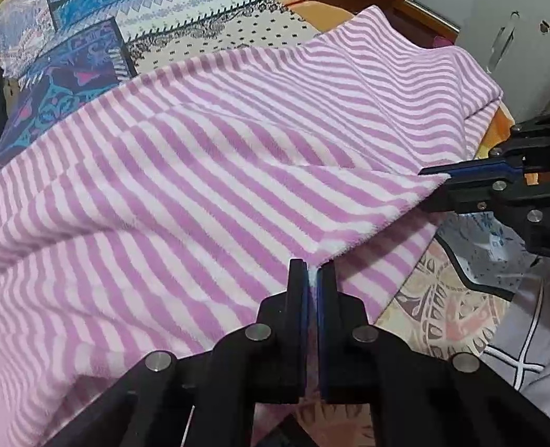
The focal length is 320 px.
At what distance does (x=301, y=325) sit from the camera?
0.268ft

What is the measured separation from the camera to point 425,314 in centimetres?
14.4

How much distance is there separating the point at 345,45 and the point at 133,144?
0.829ft

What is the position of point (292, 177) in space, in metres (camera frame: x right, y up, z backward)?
(0.009, 0.025, -0.174)

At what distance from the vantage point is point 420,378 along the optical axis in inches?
2.38

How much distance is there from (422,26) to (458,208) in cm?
137.8

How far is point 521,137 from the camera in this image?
13.7 cm

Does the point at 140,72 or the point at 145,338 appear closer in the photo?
the point at 145,338

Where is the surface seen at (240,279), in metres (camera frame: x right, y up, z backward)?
(-0.015, -0.025, -0.141)

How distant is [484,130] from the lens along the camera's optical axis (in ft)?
0.82

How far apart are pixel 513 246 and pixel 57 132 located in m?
0.37

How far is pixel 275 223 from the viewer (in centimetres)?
15.5

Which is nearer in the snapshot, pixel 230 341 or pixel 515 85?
pixel 230 341

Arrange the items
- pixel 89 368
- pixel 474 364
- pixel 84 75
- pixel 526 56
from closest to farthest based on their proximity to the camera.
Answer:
pixel 474 364
pixel 89 368
pixel 84 75
pixel 526 56

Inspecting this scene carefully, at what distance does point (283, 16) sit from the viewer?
36.7 centimetres

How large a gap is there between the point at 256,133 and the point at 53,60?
1.133 feet

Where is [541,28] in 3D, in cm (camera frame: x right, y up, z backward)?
(62.7, 45.3, -45.8)

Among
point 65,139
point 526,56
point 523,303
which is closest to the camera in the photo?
point 523,303

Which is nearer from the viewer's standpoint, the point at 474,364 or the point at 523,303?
the point at 474,364

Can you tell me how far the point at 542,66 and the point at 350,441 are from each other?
2.894 ft

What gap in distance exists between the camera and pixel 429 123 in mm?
221

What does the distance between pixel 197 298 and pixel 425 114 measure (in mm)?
218

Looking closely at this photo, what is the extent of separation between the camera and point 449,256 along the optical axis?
17.4 cm
